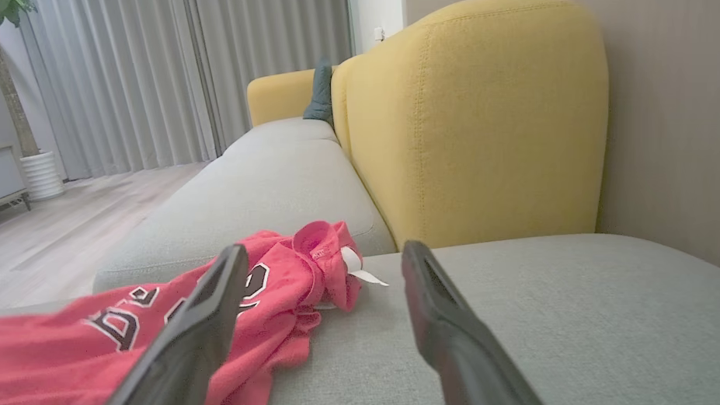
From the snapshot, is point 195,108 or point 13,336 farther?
point 195,108

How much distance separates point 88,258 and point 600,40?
1915 millimetres

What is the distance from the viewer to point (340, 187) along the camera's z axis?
91.5 centimetres

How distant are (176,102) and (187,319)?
13.353ft

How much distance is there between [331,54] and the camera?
3.677m

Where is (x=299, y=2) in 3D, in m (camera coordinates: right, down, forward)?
(-0.559, -1.824, 3.540)

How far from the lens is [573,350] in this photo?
0.965 ft

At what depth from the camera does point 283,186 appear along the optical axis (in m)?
0.901

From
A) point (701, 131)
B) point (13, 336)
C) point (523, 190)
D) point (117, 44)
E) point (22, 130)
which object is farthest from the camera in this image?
point (117, 44)

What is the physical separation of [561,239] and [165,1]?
3.972m

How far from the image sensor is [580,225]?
64.1 cm

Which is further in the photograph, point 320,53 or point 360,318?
point 320,53

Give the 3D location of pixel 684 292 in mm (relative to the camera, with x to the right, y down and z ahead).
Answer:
(296, 83, 367)

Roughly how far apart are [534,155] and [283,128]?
182.6cm

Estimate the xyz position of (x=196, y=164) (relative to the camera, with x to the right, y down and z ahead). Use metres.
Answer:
(-1.617, -0.380, 3.650)

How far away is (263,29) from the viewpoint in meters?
3.562

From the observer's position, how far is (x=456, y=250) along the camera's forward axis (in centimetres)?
50.7

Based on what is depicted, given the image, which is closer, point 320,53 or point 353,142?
point 353,142

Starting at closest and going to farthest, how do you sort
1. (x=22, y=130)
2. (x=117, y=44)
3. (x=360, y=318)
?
(x=360, y=318), (x=22, y=130), (x=117, y=44)

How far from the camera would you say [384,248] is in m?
0.701

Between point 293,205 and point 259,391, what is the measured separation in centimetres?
53.7

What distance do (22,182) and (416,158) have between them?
3333 mm

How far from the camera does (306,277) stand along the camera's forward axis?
0.321 meters
